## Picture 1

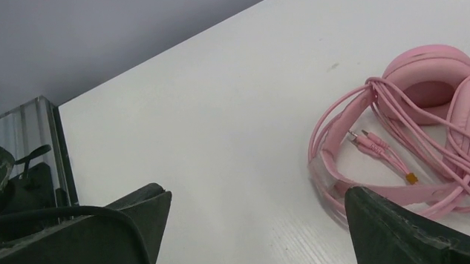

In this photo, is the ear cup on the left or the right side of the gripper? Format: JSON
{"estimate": "right"}

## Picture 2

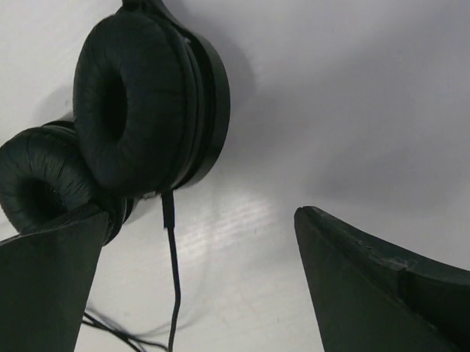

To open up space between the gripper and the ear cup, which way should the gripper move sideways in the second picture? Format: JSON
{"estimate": "right"}

